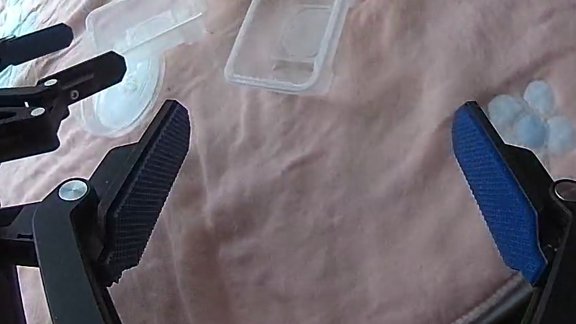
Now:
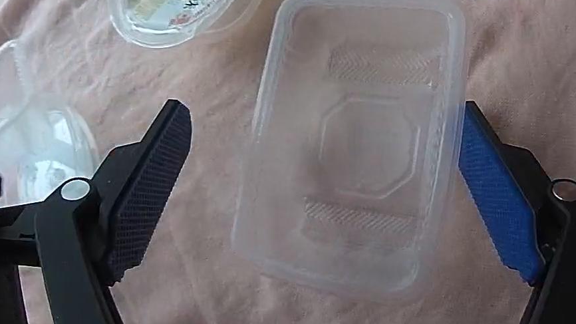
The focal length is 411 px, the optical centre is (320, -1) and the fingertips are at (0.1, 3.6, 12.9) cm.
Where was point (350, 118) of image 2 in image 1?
[301, 23]
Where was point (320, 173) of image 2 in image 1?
[283, 51]
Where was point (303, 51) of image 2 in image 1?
out of view
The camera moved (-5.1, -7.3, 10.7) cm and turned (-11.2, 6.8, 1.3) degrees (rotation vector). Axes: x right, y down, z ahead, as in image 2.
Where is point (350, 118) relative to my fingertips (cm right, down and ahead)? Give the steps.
Same point in image 1: (301, 23)
Lens distortion: small
Corrected for the turn = (301, 23) rotated by (11.2, -6.8, -1.3) degrees = (251, -57)
Parallax in y = -57 - 118 = -175 px
Pixels from centre = -57 - (-1) = -56 px
Depth = (focal length × move down - pixels from centre × move ahead) / parallax = (411 × (-7.3) - (-56) × 10.7) / (-175) = (-3000.3 - (-599.2)) / (-175) = -2401.1 / (-175) = 13.7 cm
Right of the camera = (x - centre x) × depth / focal length = (350 - 320) × 13.7 / 411 = 1.0 cm
Down from the camera = (y - centre y) × depth / focal length = (118 - (-1)) × 13.7 / 411 = 4.0 cm
Offset = (right, down, depth) - fingertips = (1.0, 4.0, 13.7) - (0.1, 3.6, 12.9) = (0.9, 0.4, 0.8) cm
Between the fingers? maybe
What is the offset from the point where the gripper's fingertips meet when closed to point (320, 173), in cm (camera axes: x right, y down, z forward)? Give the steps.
Same point in image 1: (283, 51)
Lens distortion: small
Corrected for the turn = (283, 51) rotated by (11.2, -6.8, -1.3) degrees = (234, -28)
Parallax in y = -28 - 173 = -201 px
Pixels from centre = -28 - (-1) = -27 px
Depth = (focal length × move down - pixels from centre × move ahead) / parallax = (411 × (-7.3) - (-27) × 10.7) / (-201) = (-3000.3 - (-288.9)) / (-201) = -2711.4 / (-201) = 13.5 cm
Right of the camera ≈ 0.0 cm
Down from the camera ≈ 6.1 cm
Offset = (right, down, depth) - fingertips = (0.0, 6.1, 13.5) - (0.1, 3.6, 12.9) = (-0.1, 2.5, 0.6) cm
Between the fingers? no
